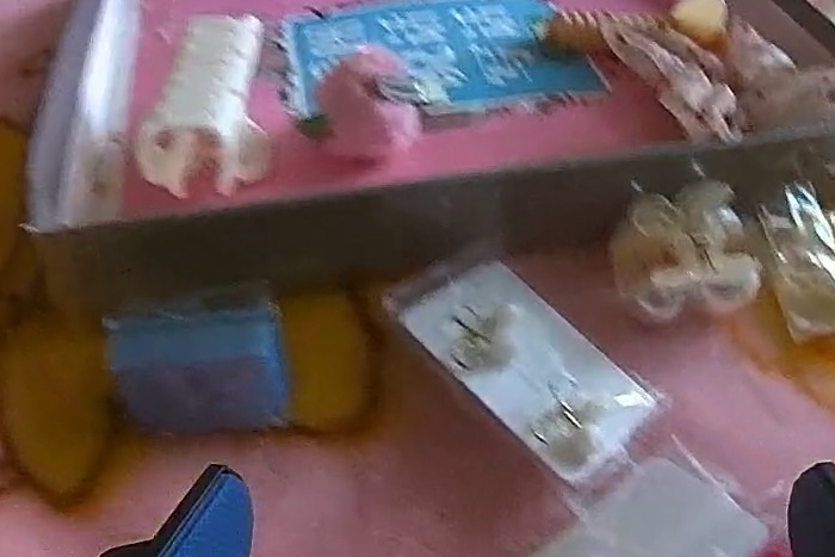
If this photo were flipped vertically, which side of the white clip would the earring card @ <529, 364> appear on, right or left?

Right

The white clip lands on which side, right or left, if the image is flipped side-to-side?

Right

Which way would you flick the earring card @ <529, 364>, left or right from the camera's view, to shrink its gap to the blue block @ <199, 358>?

Left

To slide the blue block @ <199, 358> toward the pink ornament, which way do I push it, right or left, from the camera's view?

Right

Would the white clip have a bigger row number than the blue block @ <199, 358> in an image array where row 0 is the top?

No

